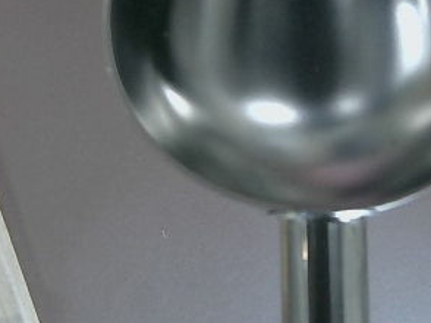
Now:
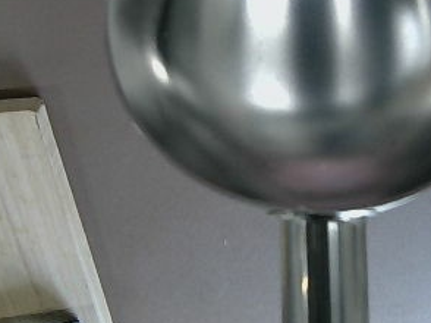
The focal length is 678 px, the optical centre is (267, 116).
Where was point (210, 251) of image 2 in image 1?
[148, 246]
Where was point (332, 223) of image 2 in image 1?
moved
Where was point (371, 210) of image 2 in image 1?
on the gripper
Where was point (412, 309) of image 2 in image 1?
[377, 304]
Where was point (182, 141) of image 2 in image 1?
moved
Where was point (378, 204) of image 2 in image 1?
on the gripper
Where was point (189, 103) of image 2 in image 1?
moved
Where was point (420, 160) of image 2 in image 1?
on the gripper
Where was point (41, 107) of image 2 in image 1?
out of view
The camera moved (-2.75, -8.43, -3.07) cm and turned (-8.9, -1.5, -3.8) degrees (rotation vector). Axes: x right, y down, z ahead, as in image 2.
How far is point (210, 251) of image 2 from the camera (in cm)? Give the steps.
Same point in image 1: (148, 246)
Lens distortion: small
With the camera's turn undone = (148, 246) rotated by (8.9, 1.5, 3.8) degrees = (163, 132)
Shift in y = 132 - 251 = -119 px
Pixels from centre = 132 - 116 = 16 px
Depth = (focal length × move down - pixels from centre × move ahead) / shift = (678 × (-8.43) - 16 × (-3.07)) / (-119) = (-5715.54 - (-49.12)) / (-119) = -5666.42 / (-119) = 47.6 cm
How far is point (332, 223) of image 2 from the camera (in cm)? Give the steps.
Same point in image 1: it moved, so can't triangulate
Estimated depth ≈ 11.4 cm
